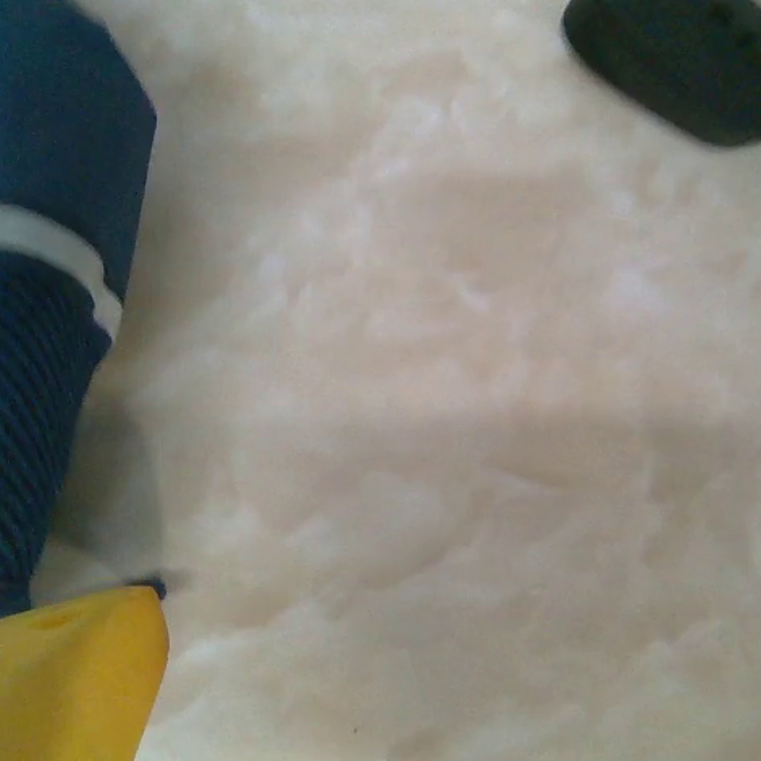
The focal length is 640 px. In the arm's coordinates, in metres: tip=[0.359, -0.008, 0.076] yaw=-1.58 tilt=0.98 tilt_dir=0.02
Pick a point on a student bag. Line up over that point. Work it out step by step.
Student bag: at (25, 309)
Going straight down, the gripper lands at: (492, 668)
Offset right in the image ≈ -0.099 m
Offset up in the image ≈ 0.066 m
Image right, in the arm's axes = (cos(yaw), sin(yaw)) = (cos(-1.58), sin(-1.58)) = (-0.009, -1.000)
Image up, in the arm's axes = (-sin(yaw), cos(yaw)) = (1.000, -0.009)
Move = offset right × image right + offset up × image up = -0.099 × (-0.009, -1.000) + 0.066 × (1.000, -0.009) = (0.067, 0.098) m
Goal = tip + move = (0.359, -0.008) + (0.067, 0.098) = (0.426, 0.090) m
Distance to move = √(0.067² + 0.098²) = 0.119 m
Lined up before moving (within 0.02 m)? 0.119 ≥ 0.02, so no
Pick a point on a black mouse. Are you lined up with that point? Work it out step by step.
Black mouse: at (695, 58)
Going straight down, the gripper lands at: (492, 668)
Offset right in the image ≈ 0.073 m
Offset up in the image ≈ 0.187 m
Image right, in the arm's axes = (cos(yaw), sin(yaw)) = (cos(-1.58), sin(-1.58)) = (-0.009, -1.000)
Image up, in the arm's axes = (-sin(yaw), cos(yaw)) = (1.000, -0.009)
Move = offset right × image right + offset up × image up = 0.073 × (-0.009, -1.000) + 0.187 × (1.000, -0.009) = (0.186, -0.075) m
Goal = tip + move = (0.359, -0.008) + (0.186, -0.075) = (0.545, -0.083) m
Distance to move = √(0.186² + (-0.075)²) = 0.201 m
Lined up (within 0.02 m)? 0.201 ≥ 0.02, so no
